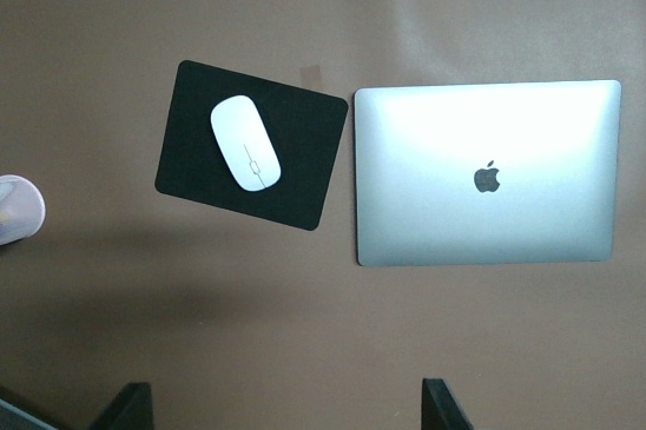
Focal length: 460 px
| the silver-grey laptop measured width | 0.208 metres |
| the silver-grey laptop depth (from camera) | 0.534 metres |
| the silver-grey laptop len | 0.303 metres |
